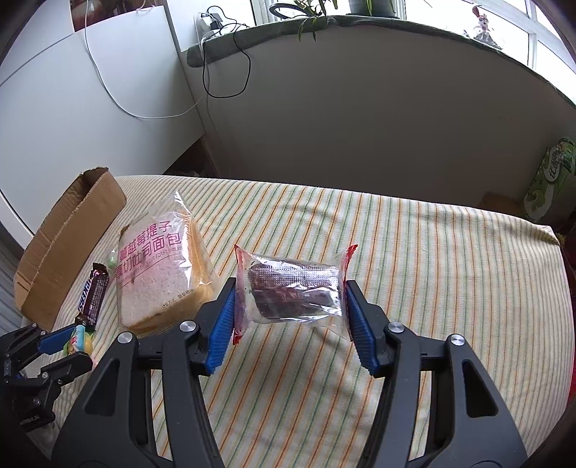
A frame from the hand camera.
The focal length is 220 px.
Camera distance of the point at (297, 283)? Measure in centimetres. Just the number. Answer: 10.5
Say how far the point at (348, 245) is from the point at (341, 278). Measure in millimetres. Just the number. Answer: 64
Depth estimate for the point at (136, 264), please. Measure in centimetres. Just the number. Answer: 14.2
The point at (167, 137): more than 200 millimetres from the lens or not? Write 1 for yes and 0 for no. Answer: 1
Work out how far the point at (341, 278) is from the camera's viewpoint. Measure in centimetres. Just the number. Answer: 10.9
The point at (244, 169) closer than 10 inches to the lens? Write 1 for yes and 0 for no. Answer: 0
